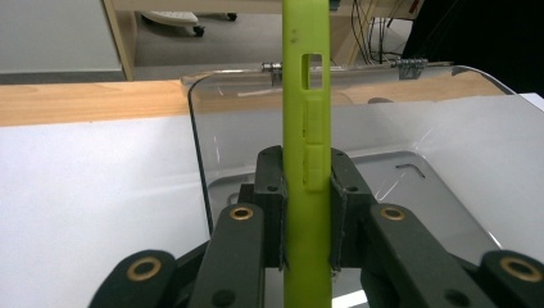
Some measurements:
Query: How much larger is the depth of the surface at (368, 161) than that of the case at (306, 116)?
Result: 18.4 cm
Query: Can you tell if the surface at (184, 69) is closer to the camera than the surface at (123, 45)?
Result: no
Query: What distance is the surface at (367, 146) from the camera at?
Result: 28.1 cm
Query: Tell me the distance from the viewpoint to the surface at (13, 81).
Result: 118.5 cm
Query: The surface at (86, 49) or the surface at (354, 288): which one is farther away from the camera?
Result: the surface at (86, 49)
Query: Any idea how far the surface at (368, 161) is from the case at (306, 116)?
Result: 20.3 cm
